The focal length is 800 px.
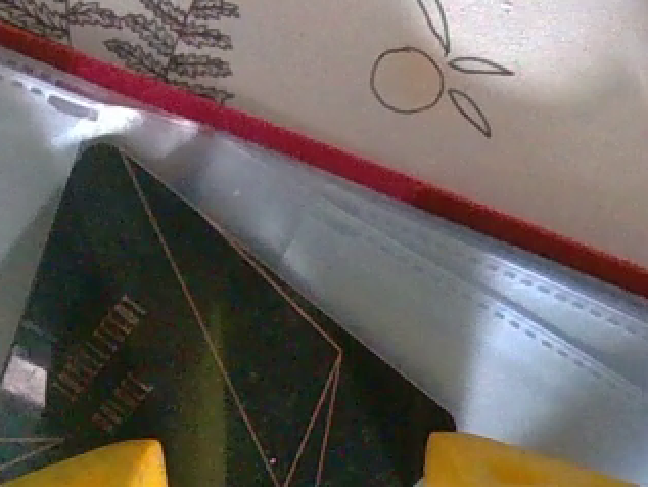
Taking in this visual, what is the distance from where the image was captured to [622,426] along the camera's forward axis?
0.09 metres

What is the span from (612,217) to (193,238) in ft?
0.16

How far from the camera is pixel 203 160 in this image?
92 mm

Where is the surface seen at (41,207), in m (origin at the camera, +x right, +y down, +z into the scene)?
(-0.034, -0.004, 0.094)

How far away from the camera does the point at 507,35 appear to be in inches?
3.63

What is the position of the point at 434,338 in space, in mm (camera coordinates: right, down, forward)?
(13, 11, 94)

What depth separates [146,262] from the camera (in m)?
0.09

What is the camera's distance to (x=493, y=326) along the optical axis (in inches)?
3.66

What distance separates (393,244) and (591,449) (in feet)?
0.11

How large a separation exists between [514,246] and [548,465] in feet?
0.08

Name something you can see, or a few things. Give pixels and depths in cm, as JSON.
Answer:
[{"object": "sleeve", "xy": [546, 320], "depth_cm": 9.2}, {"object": "dark credit card", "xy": [189, 361], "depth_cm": 9.4}]

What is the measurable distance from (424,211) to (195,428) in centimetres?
3.7

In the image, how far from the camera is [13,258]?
9.7cm

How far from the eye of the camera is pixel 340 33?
9.4 centimetres

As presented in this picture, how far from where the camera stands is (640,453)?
94 mm
